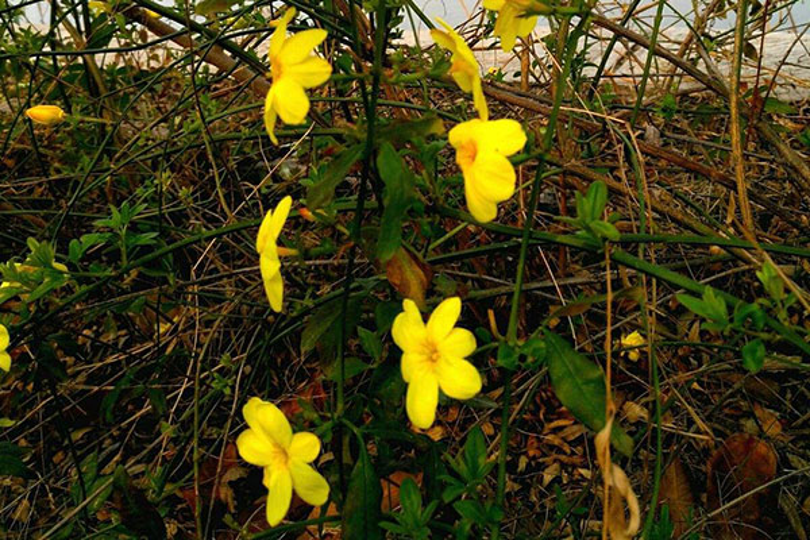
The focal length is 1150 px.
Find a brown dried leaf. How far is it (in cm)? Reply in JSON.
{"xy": [677, 496], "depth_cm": 50.3}
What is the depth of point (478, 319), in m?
0.555
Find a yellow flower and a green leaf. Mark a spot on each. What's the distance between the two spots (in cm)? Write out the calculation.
Yellow flower: pixel (293, 73), depth ≈ 32.9 cm
Green leaf: pixel (581, 389), depth ≈ 35.7 cm
Gap in the image plane ≈ 12.8 cm
Depth gap = 35.7 − 32.9 = 2.8 cm
Straight-line distance = √(gap in the image plane² + depth gap²) = √(12.8² + 2.8²) = 13.1 cm
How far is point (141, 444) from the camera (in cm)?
59.5
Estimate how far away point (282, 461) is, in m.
0.373
